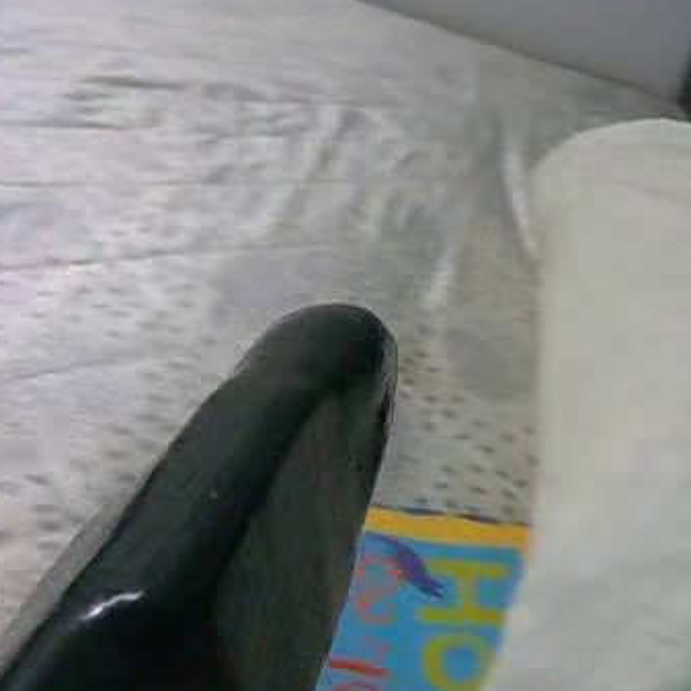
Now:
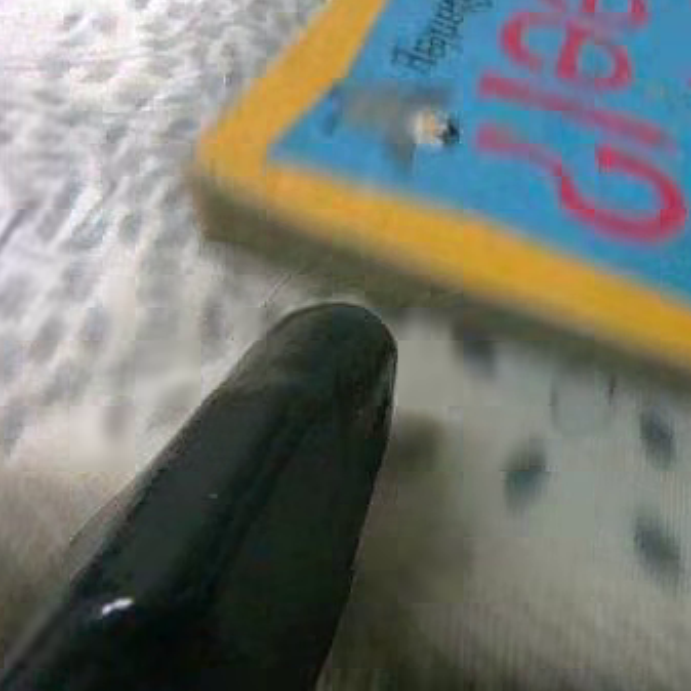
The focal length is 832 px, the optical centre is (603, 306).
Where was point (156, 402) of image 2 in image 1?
out of view
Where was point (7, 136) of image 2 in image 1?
out of view
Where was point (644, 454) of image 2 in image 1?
out of view
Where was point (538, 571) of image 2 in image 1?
out of view
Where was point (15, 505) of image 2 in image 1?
out of view
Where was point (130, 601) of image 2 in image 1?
on the gripper
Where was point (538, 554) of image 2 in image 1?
out of view
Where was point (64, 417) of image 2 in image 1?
out of view
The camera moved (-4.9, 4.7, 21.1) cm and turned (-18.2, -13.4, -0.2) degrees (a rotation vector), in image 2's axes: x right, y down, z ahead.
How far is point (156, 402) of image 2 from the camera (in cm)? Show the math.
Match in image 1: out of view, so can't triangulate
Depth by eye ≈ 10.5 cm
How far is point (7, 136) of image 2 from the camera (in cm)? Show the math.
Match in image 1: out of view, so can't triangulate
Depth by eye ≈ 12.9 cm
